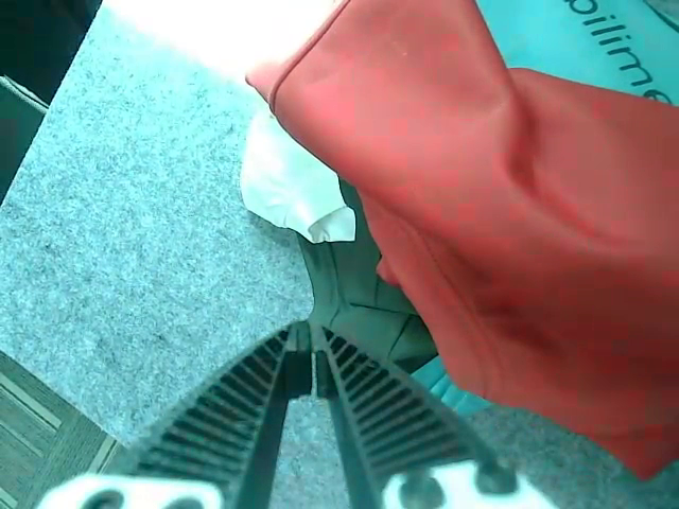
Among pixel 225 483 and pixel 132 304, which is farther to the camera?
pixel 132 304

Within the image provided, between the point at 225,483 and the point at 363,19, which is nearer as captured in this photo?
the point at 225,483

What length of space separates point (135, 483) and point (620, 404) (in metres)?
0.170

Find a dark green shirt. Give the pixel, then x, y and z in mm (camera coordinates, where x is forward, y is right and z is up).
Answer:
(355, 287), at (254, 14, -20)

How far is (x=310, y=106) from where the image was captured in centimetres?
18.6

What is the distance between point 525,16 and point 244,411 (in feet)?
0.665

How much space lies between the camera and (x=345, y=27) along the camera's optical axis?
7.31 inches

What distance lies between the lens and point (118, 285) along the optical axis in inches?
12.07

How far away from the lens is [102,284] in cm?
30.9

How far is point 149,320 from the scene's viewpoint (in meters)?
0.302

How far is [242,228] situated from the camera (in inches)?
11.41

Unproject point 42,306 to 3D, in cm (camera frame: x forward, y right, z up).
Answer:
(31.7, -18.7, -3.7)

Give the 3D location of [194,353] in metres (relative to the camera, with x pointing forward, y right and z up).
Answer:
(0.295, -0.082, -0.063)

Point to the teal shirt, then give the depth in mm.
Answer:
[594, 44], 197 mm

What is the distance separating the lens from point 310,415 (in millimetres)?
279

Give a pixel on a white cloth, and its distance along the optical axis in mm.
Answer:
(288,186), 249 mm

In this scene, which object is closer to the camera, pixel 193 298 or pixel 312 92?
pixel 312 92

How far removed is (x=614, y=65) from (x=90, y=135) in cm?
29.1

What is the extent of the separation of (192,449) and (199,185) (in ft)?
0.756

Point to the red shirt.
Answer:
(499,180)

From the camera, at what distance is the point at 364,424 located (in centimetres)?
9.2
